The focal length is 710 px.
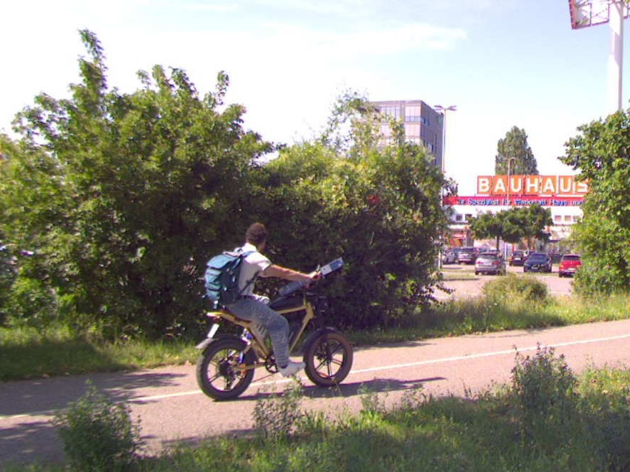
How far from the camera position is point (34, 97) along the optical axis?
1017 centimetres

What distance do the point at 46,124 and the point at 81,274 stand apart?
1986mm

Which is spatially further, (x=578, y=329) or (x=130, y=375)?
(x=578, y=329)

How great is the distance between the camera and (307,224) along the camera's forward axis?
11.7 metres

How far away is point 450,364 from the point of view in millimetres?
8587

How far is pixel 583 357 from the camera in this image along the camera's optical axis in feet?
29.5

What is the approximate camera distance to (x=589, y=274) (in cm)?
1676

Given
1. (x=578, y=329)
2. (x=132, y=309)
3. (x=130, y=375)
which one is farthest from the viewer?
(x=578, y=329)

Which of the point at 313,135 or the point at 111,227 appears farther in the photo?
the point at 313,135

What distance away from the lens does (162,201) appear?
10.2m

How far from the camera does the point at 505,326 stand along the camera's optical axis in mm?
12400

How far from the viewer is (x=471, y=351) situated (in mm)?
9740

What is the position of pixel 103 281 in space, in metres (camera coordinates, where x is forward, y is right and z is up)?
(10.36, -2.86, -0.62)

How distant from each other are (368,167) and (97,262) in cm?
462

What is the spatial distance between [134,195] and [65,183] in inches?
46.8

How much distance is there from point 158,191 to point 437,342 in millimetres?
4526

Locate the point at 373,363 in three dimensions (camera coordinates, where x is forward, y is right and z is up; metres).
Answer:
(8.85, 0.75, -1.53)

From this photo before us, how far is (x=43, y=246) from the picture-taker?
10.3 metres

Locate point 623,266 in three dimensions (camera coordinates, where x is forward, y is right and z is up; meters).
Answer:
(17.52, 8.02, -0.76)

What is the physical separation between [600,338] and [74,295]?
25.8 ft

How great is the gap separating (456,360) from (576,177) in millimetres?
13620

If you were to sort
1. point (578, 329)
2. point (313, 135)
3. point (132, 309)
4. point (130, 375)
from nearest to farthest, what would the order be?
point (130, 375) < point (132, 309) < point (578, 329) < point (313, 135)

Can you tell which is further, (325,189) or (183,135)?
(325,189)
